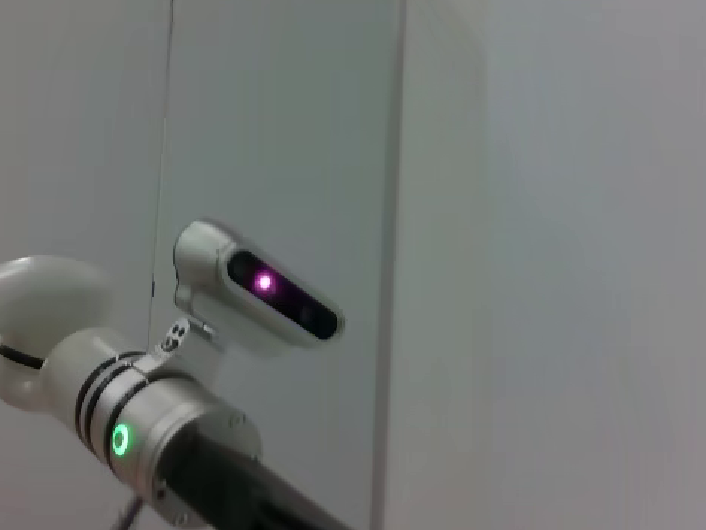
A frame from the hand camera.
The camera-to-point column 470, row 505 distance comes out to 1.02 metres.
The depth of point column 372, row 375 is 1.34 metres.
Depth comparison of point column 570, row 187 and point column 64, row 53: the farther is point column 64, row 53.
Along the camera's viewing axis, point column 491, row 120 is 1.01 metres out.
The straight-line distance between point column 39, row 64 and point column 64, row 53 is 0.04 metres.
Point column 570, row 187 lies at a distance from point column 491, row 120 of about 0.20 metres.
